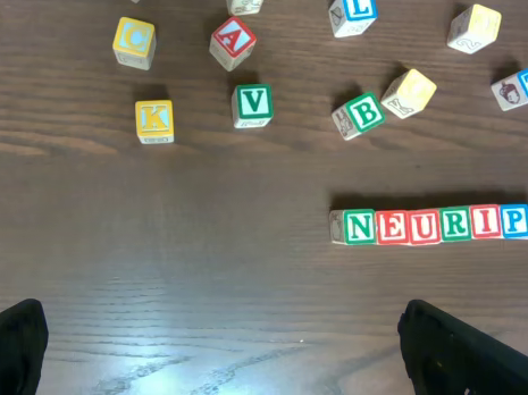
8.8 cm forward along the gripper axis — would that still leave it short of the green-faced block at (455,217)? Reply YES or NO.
YES
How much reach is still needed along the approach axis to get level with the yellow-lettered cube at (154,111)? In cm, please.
23.4 cm
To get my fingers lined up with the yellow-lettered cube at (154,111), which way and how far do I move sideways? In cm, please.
5.3 cm left
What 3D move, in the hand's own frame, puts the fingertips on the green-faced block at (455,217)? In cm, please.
21.4 cm right; 9.4 cm down; 21.6 cm forward
